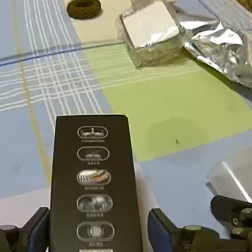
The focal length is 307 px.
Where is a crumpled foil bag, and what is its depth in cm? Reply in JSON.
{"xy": [237, 52], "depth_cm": 31.8}
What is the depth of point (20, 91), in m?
0.311
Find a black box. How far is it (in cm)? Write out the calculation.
Pixel: (95, 203)
Edges: (51, 206), (137, 206)
Span in pixels = 137 - 51 = 86 px
Actual span ≈ 4.1 cm
Distance = focal length × actual span / span in pixels = 307 × 4.1 / 86 = 14.6 cm
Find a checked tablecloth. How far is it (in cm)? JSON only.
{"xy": [171, 109], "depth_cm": 30.2}
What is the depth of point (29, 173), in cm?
25.0
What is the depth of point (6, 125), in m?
0.282
